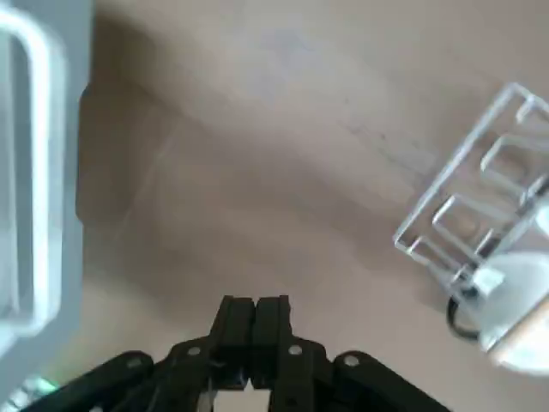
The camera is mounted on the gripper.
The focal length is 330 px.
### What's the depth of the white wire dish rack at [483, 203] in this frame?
42.1cm.

